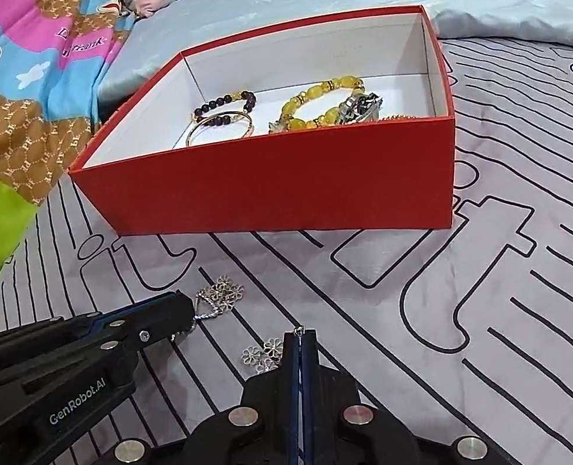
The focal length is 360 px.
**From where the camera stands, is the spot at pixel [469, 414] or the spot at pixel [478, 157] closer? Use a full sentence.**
Between the spot at pixel [478, 157] and the spot at pixel [469, 414], the nearer to the camera turns out to be the spot at pixel [469, 414].

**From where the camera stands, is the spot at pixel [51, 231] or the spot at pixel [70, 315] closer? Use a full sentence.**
In the comparison between the spot at pixel [51, 231] and the spot at pixel [70, 315], the closer to the camera is the spot at pixel [70, 315].

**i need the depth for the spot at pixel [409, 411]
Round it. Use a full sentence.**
The distance between the lens and the spot at pixel [409, 411] is 5 in.

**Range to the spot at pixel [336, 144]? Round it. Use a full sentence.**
Seen from the camera, the spot at pixel [336, 144] lies at a depth of 6 in.

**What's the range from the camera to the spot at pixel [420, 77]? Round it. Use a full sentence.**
In this image, the depth of the spot at pixel [420, 77] is roughly 11 in.

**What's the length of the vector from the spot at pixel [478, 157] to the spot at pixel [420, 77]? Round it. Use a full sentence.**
The spot at pixel [478, 157] and the spot at pixel [420, 77] sit about 5 in from each other.

